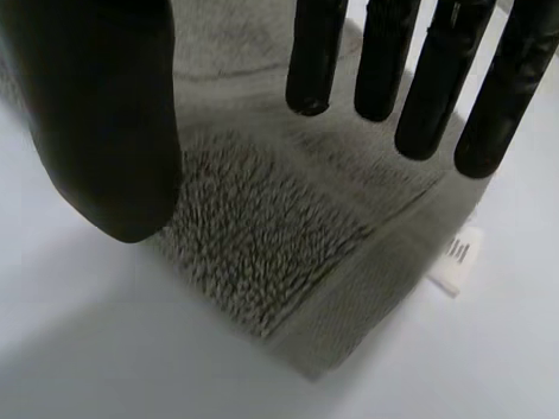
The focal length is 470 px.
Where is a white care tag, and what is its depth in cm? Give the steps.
Pixel: (450, 272)
Edges: (447, 248), (471, 266)
Span in pixels = √((471 - 447)² + (266 - 248)²) = 30 px
True span ≈ 1.3 cm
Distance = focal length · true span / span in pixels = 470 · 1.3 / 30 = 20.4 cm
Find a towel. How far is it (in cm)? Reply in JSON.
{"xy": [281, 218], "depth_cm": 17.3}
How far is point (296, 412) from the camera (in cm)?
13.2
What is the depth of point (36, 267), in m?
0.122
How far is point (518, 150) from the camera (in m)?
0.315
